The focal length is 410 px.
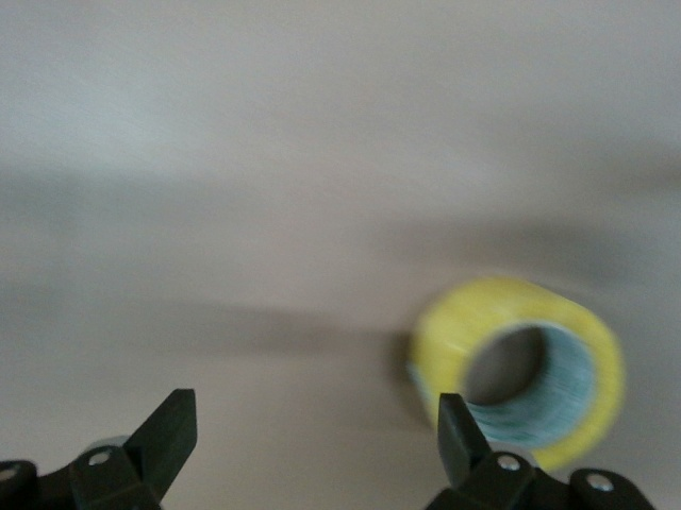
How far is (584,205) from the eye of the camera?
257mm

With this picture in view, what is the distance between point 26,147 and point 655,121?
37.6 centimetres

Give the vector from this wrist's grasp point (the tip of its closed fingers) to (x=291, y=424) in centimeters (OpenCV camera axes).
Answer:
(-2.5, 4.7, 10.9)

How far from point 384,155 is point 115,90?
0.523 ft

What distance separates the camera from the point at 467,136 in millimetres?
247

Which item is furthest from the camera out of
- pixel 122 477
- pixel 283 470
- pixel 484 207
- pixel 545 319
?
pixel 283 470

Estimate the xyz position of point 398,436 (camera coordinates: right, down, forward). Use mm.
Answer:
(37, 119, 278)

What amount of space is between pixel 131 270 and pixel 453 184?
20.4 centimetres

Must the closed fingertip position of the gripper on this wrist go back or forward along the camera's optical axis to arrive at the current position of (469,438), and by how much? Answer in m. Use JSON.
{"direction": "back", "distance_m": 0.045}

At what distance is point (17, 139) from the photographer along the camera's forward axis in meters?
0.236

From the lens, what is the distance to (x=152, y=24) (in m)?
0.229

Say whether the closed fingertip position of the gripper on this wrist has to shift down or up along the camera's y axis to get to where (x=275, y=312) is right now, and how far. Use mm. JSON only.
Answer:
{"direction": "up", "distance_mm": 29}

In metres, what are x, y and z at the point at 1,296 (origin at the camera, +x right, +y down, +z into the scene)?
(-0.210, 0.023, 0.250)

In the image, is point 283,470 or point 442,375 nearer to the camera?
point 442,375

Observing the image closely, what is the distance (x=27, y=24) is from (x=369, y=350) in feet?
0.890

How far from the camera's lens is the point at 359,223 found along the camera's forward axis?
0.253 metres

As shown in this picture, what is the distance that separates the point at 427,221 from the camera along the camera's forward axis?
10.01 inches

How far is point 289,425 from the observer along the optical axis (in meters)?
0.273

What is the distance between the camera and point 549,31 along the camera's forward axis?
9.41 inches

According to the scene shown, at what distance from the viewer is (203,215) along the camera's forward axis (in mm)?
248

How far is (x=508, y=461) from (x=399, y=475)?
202 mm

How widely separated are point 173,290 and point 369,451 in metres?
0.167

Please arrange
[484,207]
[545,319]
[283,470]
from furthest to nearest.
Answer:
[283,470] > [484,207] > [545,319]

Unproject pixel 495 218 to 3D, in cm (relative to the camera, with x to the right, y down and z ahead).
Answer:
(9.4, -2.6, 25.6)

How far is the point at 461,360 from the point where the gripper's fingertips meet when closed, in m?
0.106

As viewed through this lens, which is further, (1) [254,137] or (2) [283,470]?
(2) [283,470]
